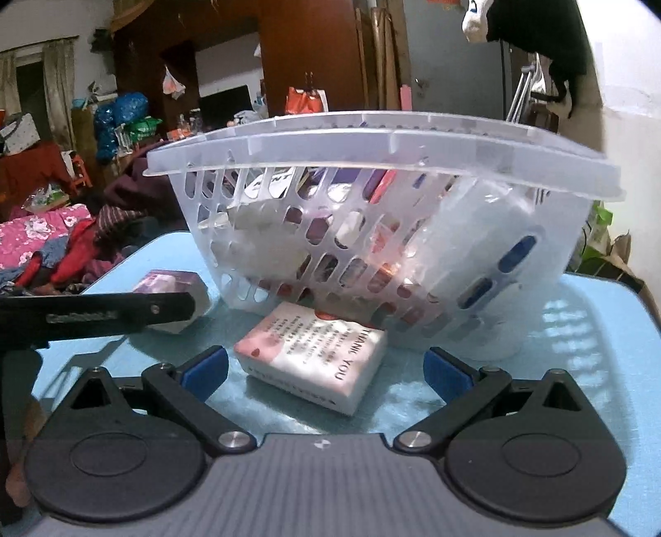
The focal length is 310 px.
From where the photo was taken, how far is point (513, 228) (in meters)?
0.120

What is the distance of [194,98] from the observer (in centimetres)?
264.2

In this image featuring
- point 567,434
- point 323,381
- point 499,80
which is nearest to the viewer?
point 567,434

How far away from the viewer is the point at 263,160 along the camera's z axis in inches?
5.25

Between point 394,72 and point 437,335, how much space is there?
254.2 cm

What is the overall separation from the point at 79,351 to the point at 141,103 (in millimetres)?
3120

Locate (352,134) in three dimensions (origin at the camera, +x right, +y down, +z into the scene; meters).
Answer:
(0.010, -0.057, 0.113)

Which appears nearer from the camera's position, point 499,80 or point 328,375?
point 328,375

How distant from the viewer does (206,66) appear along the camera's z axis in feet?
8.104

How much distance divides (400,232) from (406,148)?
46mm

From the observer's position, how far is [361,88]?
6.161 ft

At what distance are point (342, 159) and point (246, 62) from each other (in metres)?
3.120

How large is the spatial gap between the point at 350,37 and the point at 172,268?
219.1cm

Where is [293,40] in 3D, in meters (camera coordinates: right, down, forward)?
(-0.257, -1.758, 1.778)

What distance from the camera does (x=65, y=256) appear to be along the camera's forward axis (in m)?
0.758

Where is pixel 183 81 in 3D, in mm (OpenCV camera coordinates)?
(-1491, -2017, 2438)

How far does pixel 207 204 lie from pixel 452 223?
14.1cm

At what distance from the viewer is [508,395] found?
7.4 cm

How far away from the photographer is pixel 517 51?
147.8 cm

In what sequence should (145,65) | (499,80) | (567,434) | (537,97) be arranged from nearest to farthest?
(567,434) → (537,97) → (499,80) → (145,65)

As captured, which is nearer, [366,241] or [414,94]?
[366,241]

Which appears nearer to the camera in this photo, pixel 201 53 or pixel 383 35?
pixel 383 35

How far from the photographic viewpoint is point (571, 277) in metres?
0.228
